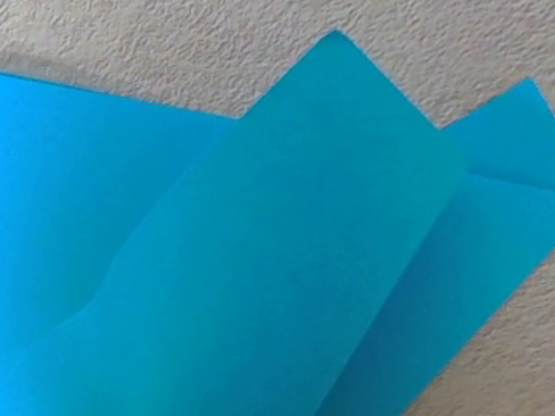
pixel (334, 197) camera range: 0.074 m
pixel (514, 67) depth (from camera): 0.072 m
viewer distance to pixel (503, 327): 0.079 m
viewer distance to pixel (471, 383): 0.081 m
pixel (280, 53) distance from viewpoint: 0.076 m
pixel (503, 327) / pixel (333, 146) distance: 0.031 m
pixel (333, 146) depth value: 0.074 m
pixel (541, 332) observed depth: 0.078 m
